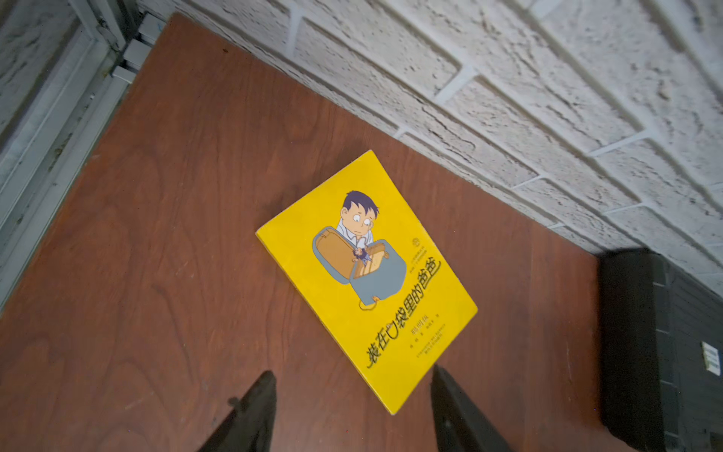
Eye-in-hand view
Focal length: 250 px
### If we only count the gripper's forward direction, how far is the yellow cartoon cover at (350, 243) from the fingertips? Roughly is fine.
Looks like 6 inches.

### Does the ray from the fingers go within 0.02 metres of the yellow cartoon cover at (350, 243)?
Nope

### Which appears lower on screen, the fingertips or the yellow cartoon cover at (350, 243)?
In the frame, the fingertips appear lower than the yellow cartoon cover at (350, 243).

